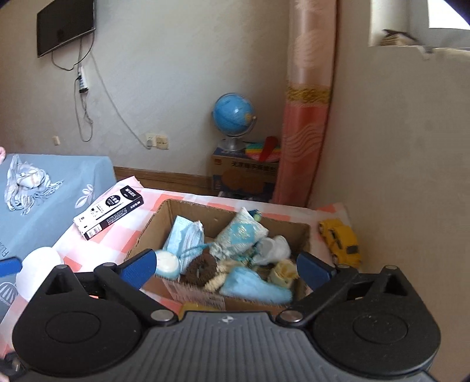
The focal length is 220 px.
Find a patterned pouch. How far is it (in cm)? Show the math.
Position in the image: (241, 232)
Edge pixels: (218, 259), (256, 220)
Size in the image = √((256 - 218)² + (259 - 220)²) = 54 px
Real size ≈ 7.3 cm
Depth = focal length × real size / size in the image = 220 × 7.3 / 54 = 29.7 cm
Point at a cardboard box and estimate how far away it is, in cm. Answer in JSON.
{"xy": [222, 299], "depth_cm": 22.5}
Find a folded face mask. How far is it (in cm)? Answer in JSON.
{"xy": [185, 232], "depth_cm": 32.0}
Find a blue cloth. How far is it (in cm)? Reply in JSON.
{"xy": [253, 284], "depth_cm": 24.5}
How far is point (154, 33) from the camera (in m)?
0.91
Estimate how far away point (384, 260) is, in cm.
25.2
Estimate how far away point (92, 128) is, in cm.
134.9
